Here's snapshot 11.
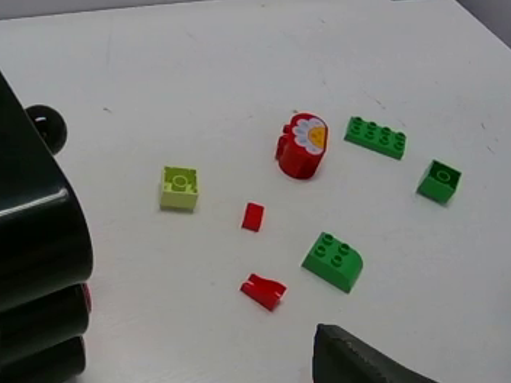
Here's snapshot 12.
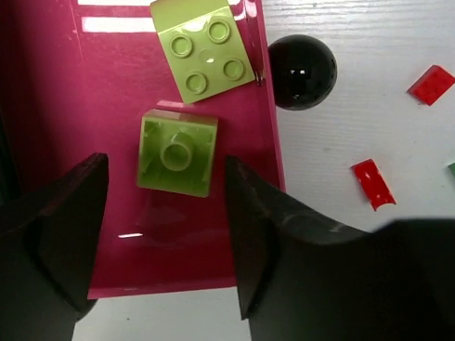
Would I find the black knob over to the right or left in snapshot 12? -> right
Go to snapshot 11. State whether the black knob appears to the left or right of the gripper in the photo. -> left
